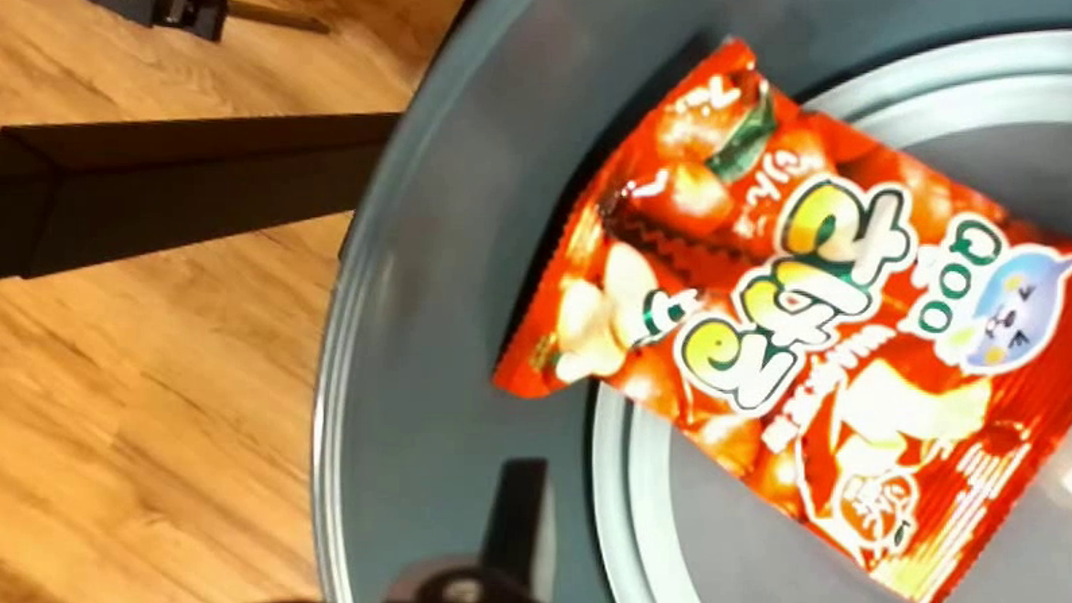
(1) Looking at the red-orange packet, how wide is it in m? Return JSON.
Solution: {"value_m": 0.09}
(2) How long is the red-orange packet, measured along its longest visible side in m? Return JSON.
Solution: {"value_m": 0.13}
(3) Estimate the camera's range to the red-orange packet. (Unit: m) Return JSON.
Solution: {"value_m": 0.23}
